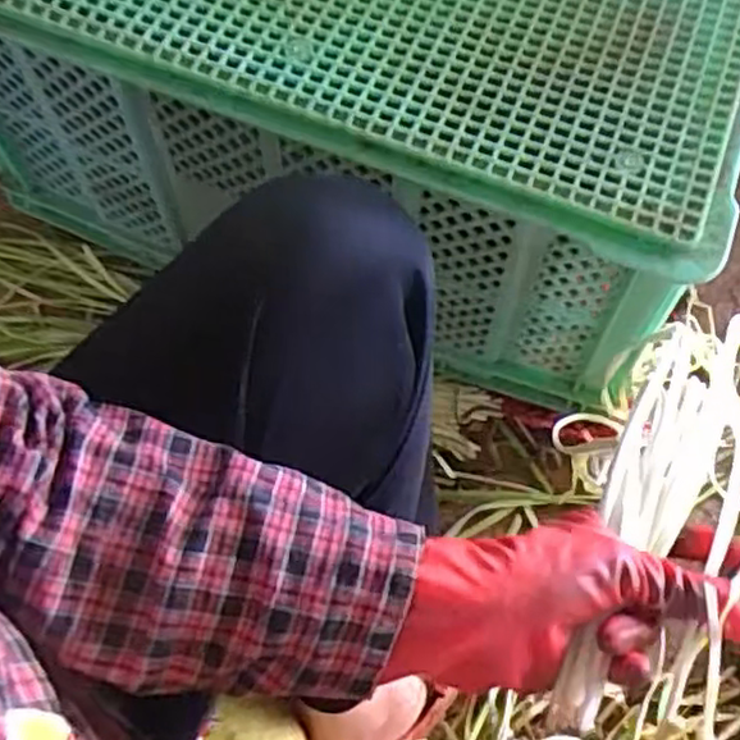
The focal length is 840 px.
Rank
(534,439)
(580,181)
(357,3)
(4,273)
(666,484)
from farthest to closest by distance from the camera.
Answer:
(4,273) → (534,439) → (357,3) → (580,181) → (666,484)

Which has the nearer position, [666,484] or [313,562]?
[313,562]

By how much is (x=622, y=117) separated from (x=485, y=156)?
103mm

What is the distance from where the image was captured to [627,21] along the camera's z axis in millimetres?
586

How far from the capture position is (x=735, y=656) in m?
0.70

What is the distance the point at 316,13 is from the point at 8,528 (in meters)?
0.41

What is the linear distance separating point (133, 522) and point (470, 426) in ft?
1.49

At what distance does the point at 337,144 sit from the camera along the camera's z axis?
1.831 feet

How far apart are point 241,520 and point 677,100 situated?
0.41 m

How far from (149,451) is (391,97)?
307mm

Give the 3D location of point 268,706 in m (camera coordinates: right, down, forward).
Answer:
(-0.065, 0.224, 0.597)

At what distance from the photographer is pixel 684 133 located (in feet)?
1.79

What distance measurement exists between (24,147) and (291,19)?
30.5 cm

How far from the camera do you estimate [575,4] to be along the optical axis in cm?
59.2

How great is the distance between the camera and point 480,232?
0.57 metres

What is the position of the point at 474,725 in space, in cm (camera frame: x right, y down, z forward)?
(8.5, 27.9, 68.3)

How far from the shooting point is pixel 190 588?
1.173 feet

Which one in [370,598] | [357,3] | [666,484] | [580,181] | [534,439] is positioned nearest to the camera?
[370,598]

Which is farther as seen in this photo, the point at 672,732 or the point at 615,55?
the point at 615,55

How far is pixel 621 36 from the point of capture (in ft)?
1.89

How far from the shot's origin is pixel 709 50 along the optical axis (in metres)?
0.57

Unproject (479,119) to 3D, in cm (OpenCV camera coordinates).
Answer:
(7.5, -17.0, 55.5)
